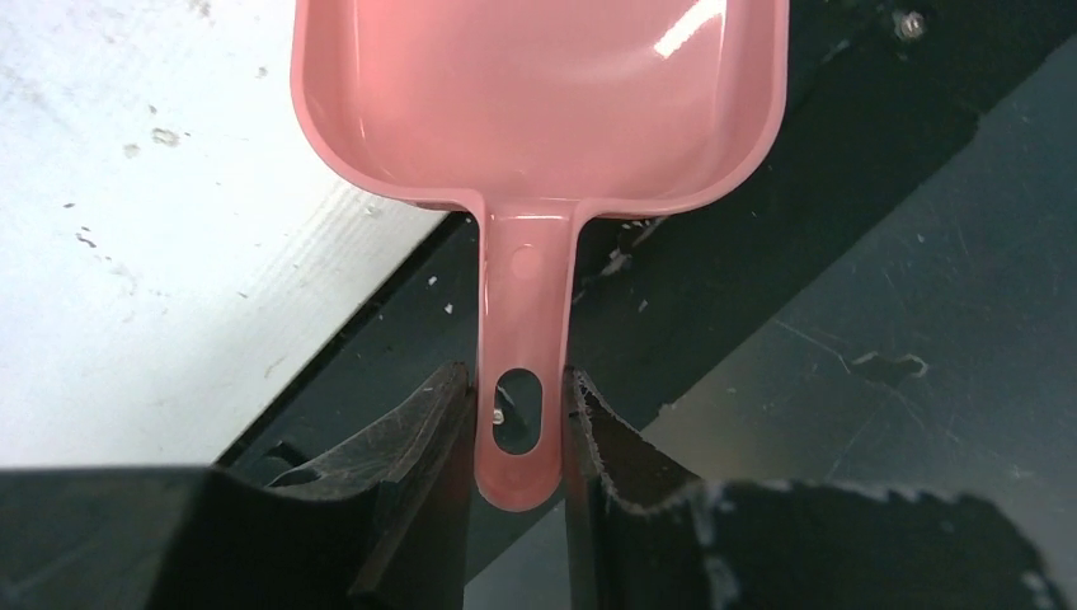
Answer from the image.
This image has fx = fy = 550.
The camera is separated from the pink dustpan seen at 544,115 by 16.7 cm.
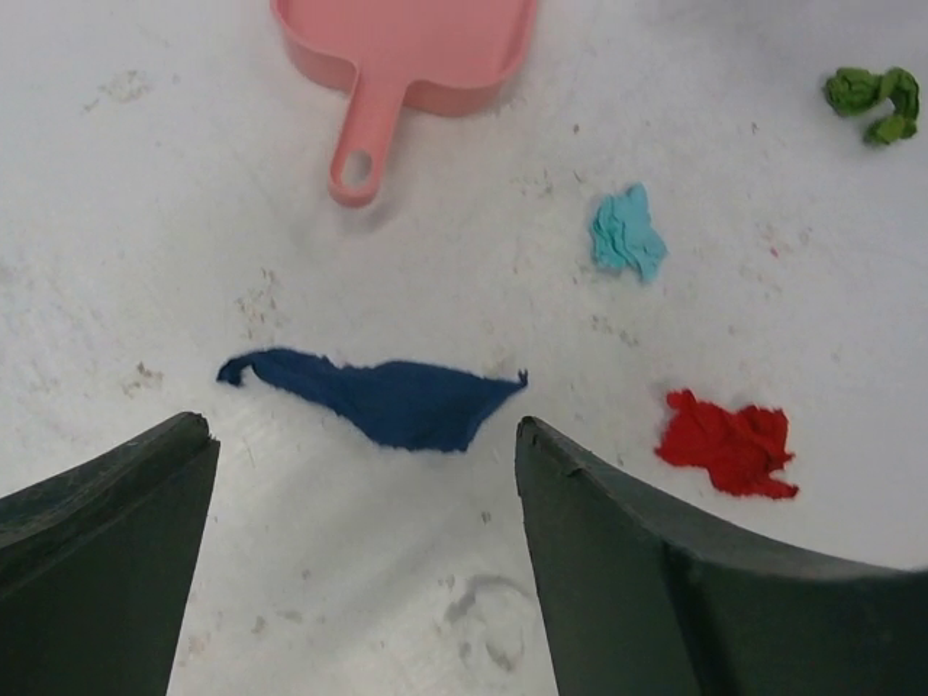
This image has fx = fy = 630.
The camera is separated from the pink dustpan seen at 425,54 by 35.3 cm.
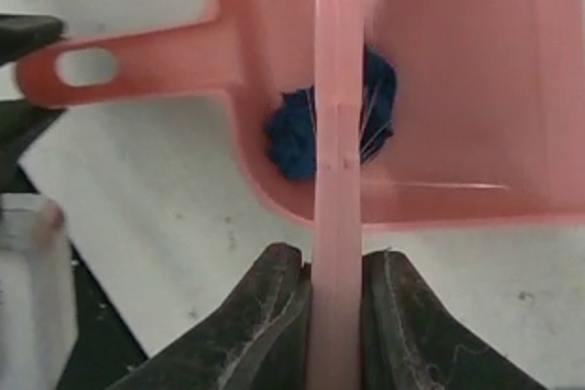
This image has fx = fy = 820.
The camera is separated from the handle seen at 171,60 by 31.2 cm.
